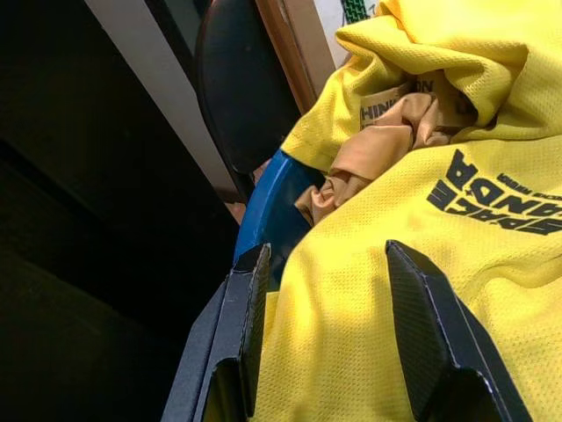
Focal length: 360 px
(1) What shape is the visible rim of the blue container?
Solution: The visible part of the rim is curved, like an arc of a circle.
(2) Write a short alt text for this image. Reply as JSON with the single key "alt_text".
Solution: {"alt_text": "Two black gripper fingers in front of yellow and tan fabric piled over a blue container"}
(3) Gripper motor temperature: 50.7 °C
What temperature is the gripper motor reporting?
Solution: The gripper motor is reporting 50.7 °C.
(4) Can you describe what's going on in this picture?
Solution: A gripper with two dark fingers is positioned over a heap of bright yellow fabric with black printed lettering. A piece of tan fabric is bunched up among the yellow, and the pile rests in or over a blue container. The left side of the view is mostly dark.
(5) Tell me: pixel 471,389 or the tan garment at pixel 378,149, which is nearer the camera?
Solution: pixel 471,389
(6) What's the range from the camera to the blue basket at pixel 268,212?
Solution: 23.3 cm
